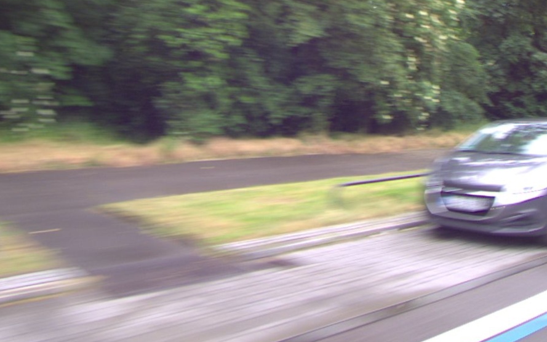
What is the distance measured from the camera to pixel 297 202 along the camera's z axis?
338 inches

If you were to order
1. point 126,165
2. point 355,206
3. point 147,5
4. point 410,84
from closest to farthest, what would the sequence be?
point 355,206 < point 126,165 < point 147,5 < point 410,84

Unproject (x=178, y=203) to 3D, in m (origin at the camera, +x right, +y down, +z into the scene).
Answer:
(-1.31, 0.43, 8.39)

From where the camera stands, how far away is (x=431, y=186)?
300 inches

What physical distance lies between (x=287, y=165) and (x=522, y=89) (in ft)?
54.6

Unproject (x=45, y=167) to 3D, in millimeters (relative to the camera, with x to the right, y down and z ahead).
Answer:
(-4180, -67, 11102)

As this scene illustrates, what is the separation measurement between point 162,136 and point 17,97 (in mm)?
3484

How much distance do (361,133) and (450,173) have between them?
36.5 ft

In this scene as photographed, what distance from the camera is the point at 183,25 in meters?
13.4

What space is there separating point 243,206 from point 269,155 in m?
6.50

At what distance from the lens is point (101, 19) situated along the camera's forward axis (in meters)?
15.4

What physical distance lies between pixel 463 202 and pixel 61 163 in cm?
742

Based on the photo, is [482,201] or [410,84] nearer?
[482,201]

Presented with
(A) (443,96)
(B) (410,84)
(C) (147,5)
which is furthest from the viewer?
(A) (443,96)

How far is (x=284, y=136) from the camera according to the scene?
16401 millimetres

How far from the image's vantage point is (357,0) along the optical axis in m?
15.1

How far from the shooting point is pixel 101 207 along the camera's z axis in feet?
27.8

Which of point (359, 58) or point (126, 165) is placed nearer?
point (126, 165)

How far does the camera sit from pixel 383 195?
30.5ft

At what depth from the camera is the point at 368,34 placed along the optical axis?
15.0m

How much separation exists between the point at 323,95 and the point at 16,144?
27.1ft

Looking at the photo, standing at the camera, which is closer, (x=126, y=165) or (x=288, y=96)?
(x=126, y=165)

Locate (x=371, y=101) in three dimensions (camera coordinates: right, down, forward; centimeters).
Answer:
(314, -216, 1971)
